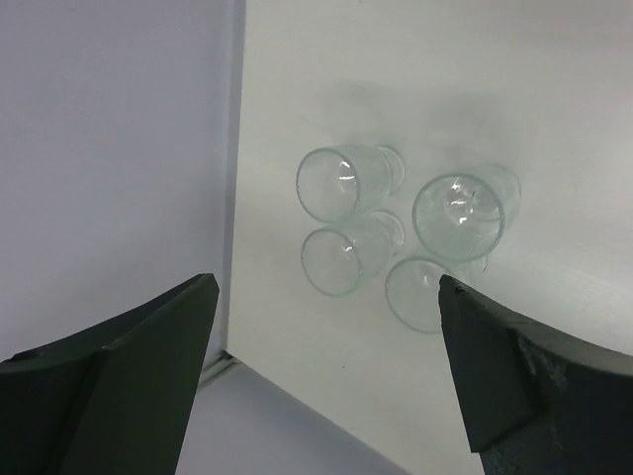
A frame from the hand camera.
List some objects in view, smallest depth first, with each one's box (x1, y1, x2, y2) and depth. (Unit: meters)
1. clear glass cup: [385, 247, 488, 333], 0.331 m
2. clear glass cup: [296, 144, 406, 223], 0.335 m
3. clear glass cup: [301, 211, 405, 297], 0.362 m
4. clear glass cup: [412, 164, 520, 262], 0.392 m

